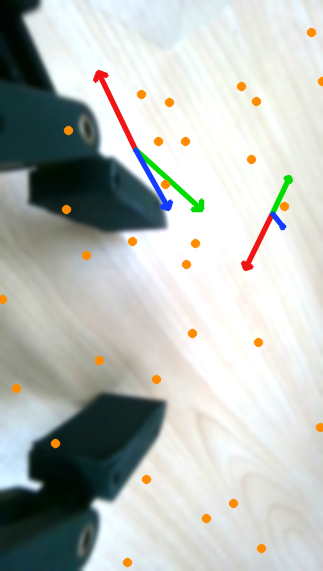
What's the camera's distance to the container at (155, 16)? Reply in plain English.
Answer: Depth: 12 centimeters.
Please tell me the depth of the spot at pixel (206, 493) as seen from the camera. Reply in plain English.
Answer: 13 centimeters, roughly.
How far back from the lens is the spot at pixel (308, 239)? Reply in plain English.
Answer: 16 centimeters.
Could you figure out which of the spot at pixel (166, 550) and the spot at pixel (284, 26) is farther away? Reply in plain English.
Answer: The spot at pixel (284, 26), I'd say.
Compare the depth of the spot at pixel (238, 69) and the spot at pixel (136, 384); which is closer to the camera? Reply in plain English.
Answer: The nearer one is the spot at pixel (136, 384).
